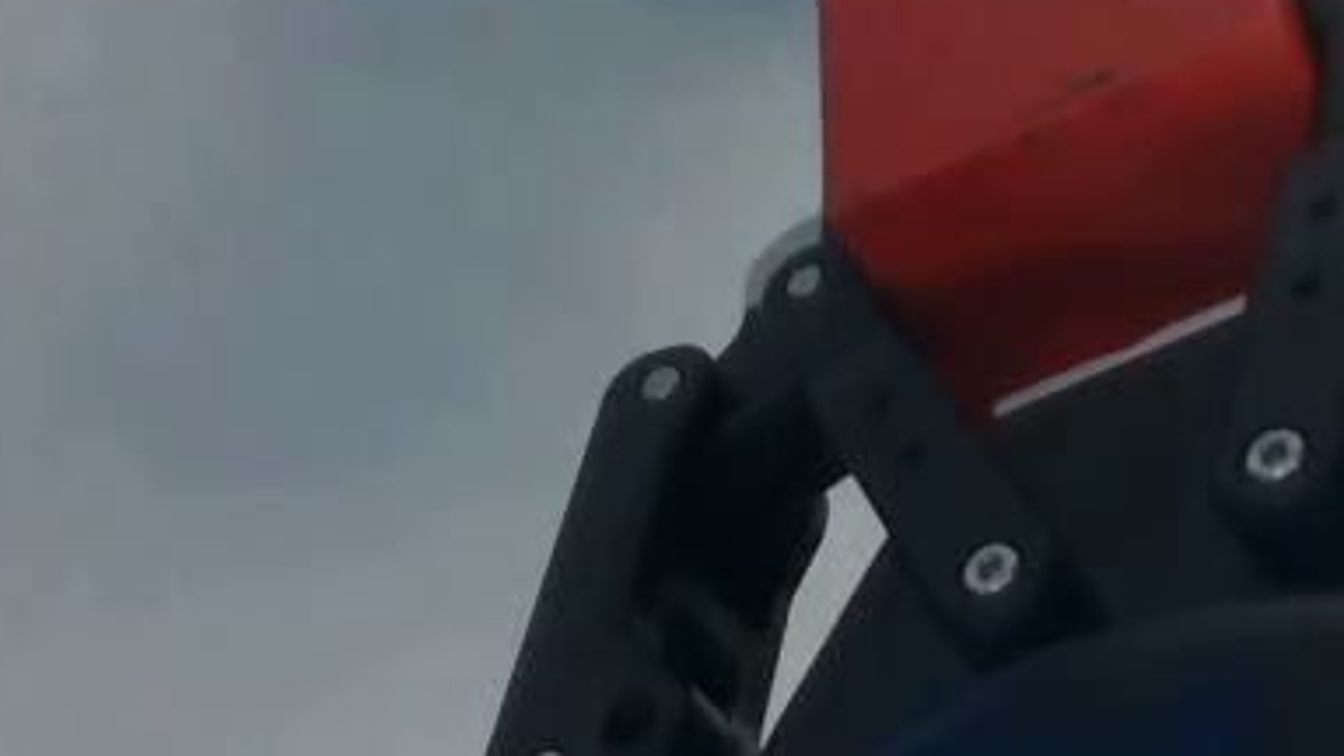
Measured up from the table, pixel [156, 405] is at 0.000 meters.
